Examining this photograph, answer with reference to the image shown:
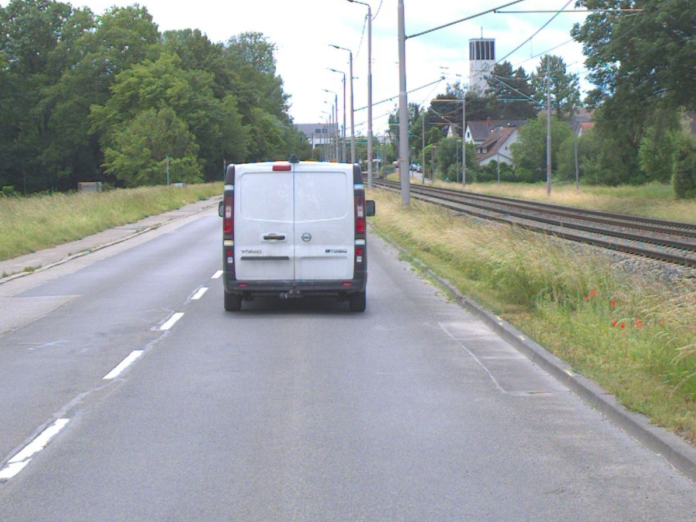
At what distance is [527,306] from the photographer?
24134 millimetres

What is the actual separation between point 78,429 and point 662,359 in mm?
4616

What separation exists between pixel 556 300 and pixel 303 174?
12.0 feet

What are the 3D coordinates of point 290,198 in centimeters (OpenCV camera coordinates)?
(-71, -77, 2459)

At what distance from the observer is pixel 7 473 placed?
1117 centimetres

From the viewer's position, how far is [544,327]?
71.1 ft

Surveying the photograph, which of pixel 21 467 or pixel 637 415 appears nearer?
pixel 21 467

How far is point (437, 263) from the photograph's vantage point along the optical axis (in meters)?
38.8

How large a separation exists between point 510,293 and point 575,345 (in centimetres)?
766

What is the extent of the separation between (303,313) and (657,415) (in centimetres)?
1281

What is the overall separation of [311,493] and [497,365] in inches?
321

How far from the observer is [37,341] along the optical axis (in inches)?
853

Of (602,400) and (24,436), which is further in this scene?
(602,400)

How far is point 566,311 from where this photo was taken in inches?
887

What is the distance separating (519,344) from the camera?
2071 centimetres

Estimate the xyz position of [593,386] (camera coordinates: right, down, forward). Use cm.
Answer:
(188, 95, 1534)

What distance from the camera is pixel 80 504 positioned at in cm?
1013

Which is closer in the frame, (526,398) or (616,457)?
(616,457)

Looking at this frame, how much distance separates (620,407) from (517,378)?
329 centimetres

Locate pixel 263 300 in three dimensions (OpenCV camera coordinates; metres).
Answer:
(-1.07, 0.49, 25.17)

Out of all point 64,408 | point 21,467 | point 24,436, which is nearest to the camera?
point 21,467

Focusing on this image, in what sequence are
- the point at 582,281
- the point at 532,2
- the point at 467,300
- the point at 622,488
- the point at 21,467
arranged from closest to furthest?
the point at 622,488
the point at 21,467
the point at 582,281
the point at 467,300
the point at 532,2

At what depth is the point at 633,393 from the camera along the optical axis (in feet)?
47.0
